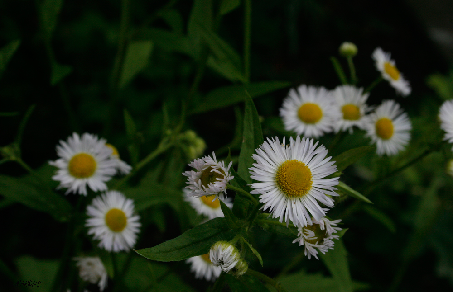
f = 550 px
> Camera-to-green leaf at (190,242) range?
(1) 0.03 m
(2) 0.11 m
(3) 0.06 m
2
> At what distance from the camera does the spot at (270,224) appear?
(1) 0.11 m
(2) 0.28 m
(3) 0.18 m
1
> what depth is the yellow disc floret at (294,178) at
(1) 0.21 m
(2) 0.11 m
2
